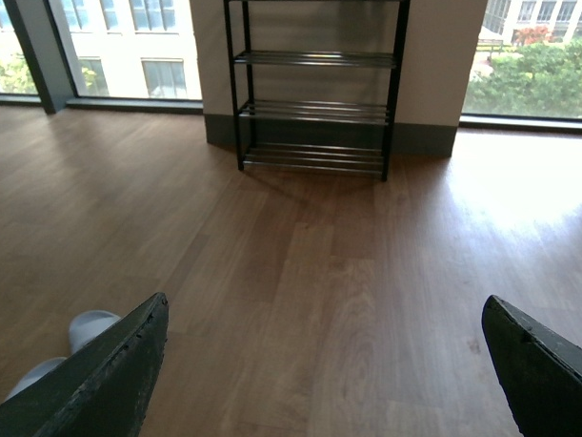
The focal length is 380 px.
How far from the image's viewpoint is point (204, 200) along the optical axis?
45.24 inches

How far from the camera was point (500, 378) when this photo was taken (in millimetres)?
90

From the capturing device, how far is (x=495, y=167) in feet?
4.520

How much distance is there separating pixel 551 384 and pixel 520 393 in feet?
0.034

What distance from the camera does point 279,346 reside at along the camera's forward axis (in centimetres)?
69.9

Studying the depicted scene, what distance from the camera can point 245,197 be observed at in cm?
117.0

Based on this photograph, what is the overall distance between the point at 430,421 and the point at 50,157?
1497mm

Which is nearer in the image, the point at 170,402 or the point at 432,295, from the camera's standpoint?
the point at 170,402

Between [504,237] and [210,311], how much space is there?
771mm

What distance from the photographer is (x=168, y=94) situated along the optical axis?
185.7 cm

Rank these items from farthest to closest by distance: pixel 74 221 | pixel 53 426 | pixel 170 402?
pixel 74 221
pixel 170 402
pixel 53 426

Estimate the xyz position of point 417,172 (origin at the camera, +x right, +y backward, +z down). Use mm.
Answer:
(448, -1336, -163)

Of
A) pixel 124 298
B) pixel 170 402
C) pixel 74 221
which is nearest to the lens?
pixel 170 402

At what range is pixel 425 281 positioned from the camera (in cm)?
83.9

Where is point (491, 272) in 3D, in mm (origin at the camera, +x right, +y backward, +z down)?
(462, -865, 124)

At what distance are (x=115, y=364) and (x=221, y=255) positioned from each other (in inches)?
33.95

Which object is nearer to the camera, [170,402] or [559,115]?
[170,402]

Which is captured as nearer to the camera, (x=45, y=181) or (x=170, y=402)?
(x=170, y=402)

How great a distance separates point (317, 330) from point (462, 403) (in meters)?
0.271

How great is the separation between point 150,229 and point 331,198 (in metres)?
0.534

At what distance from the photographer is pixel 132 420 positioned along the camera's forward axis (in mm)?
81

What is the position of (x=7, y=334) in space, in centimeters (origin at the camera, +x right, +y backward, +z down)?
(-54.7, -72.8, 22.3)

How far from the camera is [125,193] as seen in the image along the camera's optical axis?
118.5cm
